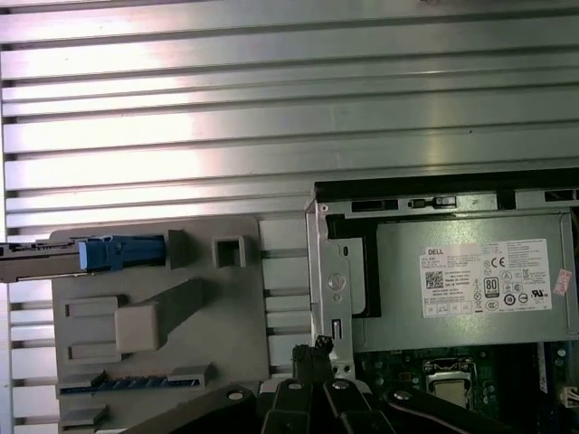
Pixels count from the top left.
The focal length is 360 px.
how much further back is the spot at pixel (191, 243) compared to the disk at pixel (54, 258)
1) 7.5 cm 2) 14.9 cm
2
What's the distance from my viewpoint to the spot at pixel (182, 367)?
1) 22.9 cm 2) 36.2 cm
2
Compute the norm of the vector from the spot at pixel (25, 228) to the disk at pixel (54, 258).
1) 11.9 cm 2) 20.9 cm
2
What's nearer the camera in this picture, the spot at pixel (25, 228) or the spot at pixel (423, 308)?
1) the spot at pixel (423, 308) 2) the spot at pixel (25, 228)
1
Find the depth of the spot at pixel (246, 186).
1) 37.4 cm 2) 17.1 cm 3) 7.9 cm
1
